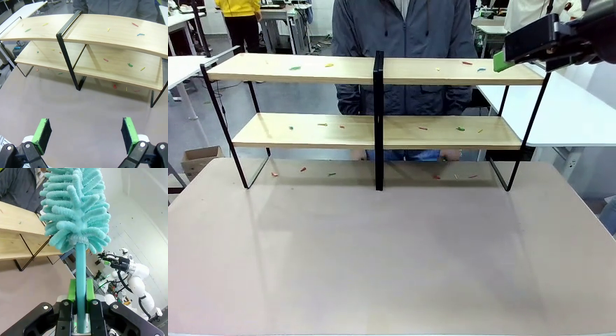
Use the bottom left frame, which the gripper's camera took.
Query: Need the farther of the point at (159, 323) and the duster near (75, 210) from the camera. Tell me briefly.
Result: The point at (159, 323) is farther.
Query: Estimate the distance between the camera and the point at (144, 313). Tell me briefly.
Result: The depth is 87.1 cm.
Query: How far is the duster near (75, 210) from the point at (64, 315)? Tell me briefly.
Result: Approximately 9.4 cm.
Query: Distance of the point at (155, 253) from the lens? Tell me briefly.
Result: 324.7 cm from the camera.
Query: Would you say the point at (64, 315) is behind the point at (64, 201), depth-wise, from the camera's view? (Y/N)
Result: N
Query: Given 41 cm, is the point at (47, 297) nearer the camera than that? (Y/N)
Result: N
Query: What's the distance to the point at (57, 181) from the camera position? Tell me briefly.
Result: I'd estimate 11.9 cm.
